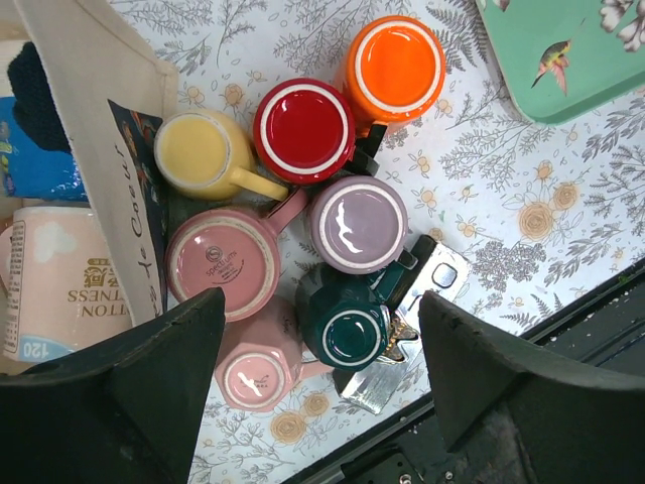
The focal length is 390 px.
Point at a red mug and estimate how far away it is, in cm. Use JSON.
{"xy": [303, 125], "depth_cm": 31.1}
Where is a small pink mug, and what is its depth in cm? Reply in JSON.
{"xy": [260, 365], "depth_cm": 30.9}
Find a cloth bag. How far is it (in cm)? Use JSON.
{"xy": [113, 90], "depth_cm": 24.9}
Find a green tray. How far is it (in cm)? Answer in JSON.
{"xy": [583, 42], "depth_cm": 40.2}
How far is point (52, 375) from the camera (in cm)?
6.6
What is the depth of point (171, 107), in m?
0.373
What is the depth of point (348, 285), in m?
0.331
